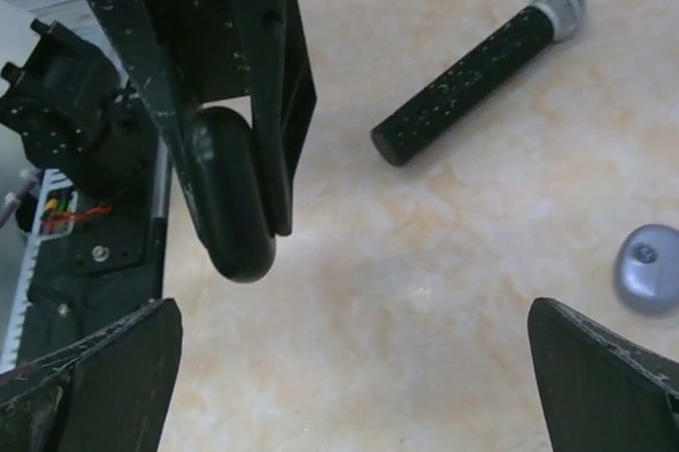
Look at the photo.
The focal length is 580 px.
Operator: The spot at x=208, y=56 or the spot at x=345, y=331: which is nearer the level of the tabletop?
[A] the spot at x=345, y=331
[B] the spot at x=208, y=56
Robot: [A]
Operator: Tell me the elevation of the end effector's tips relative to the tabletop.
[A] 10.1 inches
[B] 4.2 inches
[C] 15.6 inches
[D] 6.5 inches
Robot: [A]
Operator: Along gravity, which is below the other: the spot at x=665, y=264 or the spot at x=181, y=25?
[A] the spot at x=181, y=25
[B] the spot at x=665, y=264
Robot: [B]
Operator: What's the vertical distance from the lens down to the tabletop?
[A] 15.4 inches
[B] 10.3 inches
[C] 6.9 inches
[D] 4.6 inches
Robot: [A]
